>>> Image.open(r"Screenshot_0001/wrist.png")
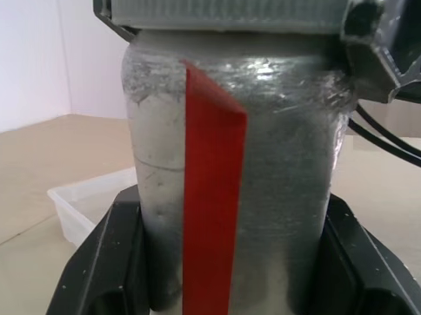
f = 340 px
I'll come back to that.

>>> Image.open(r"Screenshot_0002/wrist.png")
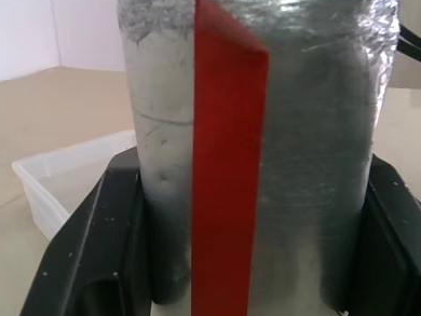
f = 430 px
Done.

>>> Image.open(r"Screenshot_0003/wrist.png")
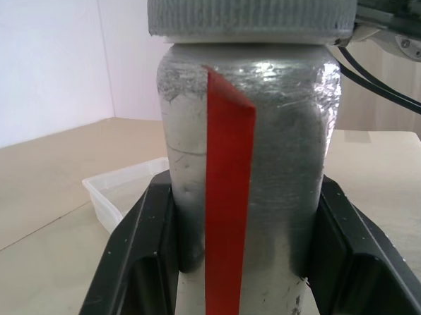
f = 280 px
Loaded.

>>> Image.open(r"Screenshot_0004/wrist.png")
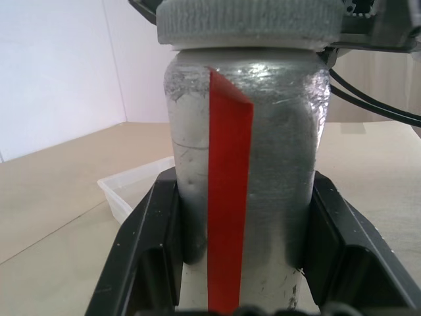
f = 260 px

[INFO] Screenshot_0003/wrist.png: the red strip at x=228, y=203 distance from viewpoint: 2.4 in
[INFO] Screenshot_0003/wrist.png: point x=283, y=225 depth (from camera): 2.6 in
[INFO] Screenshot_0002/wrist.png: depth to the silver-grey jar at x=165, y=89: 2.4 in
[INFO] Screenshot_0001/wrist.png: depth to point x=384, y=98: 2.5 in
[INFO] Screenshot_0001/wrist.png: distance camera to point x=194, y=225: 2.5 in
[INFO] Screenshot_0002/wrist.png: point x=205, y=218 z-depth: 2.6 in
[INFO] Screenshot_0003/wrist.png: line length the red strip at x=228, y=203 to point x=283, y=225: 0.6 in
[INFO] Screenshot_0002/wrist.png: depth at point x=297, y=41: 2.2 in
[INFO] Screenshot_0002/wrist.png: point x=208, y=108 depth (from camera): 2.4 in
